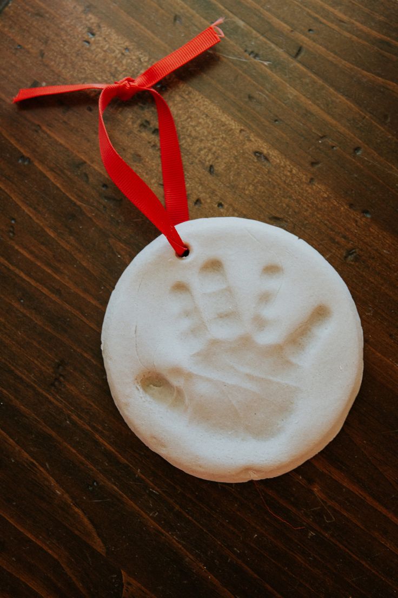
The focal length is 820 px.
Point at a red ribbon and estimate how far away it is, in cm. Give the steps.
Position in the image: (165, 134)
Opposite edges: (139, 75), (179, 254)
Size in pixels = sqrt((179 - 139)**2 + (254 - 75)**2) = 183 px
Real size ~ 6.4 cm
Distance = focal length * real size / size in pixels = 820 * 6.4 / 183 = 28.7 cm
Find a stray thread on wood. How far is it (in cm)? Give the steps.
Position in the image: (272, 512)
Opposite edges: (252, 480), (295, 529)
Size in pixels = sqrt((295 - 252)**2 + (529 - 480)**2) = 65 px
Real size ~ 2.2 cm
Distance = focal length * real size / size in pixels = 820 * 2.2 / 65 = 27.8 cm
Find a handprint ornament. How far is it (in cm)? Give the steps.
Position in the image: (220, 320)
Opposite edges: (124, 79), (282, 470)
Size in pixels = sqrt((282 - 124)**2 + (470 - 79)**2) = 422 px
Real size ~ 13.9 cm
Distance = focal length * real size / size in pixels = 820 * 13.9 / 422 = 27.0 cm
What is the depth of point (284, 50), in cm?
29.2
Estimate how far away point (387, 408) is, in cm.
27.9
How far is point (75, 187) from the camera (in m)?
0.29
